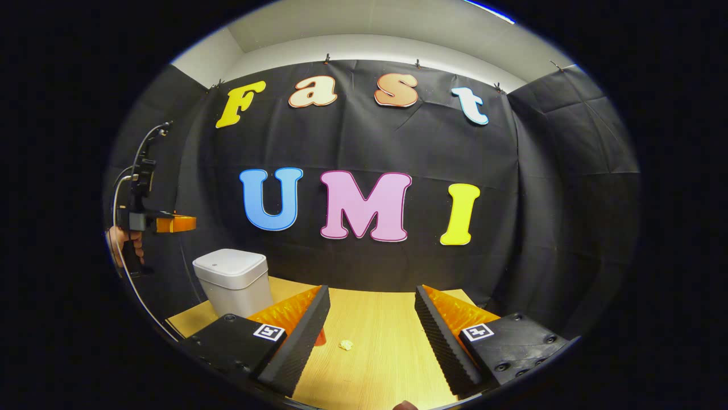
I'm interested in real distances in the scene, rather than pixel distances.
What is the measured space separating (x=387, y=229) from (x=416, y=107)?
63.5cm

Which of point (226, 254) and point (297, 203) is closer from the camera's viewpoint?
point (226, 254)

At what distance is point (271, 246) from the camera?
2.540 ft

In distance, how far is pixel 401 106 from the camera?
685 millimetres

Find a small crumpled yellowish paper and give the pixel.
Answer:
(345,344)

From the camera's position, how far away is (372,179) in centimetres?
71.6

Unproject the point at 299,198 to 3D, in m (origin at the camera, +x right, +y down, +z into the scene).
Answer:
(-0.283, -0.056, 0.741)

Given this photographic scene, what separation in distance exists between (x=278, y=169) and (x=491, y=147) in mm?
1007

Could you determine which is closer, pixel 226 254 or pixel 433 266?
pixel 226 254

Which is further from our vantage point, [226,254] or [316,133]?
[316,133]

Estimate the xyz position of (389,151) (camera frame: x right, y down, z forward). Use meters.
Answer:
(0.099, -0.272, 0.705)

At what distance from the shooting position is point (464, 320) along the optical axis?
0.249 feet

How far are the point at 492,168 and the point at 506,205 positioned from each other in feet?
0.718

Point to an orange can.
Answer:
(320, 338)

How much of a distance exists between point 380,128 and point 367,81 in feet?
1.067

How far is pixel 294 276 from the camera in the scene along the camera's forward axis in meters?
0.802

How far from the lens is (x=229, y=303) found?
0.330 meters

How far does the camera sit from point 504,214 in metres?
0.709

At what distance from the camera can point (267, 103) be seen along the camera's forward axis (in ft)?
2.158

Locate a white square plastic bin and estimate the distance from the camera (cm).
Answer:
[234,280], 34.0 cm
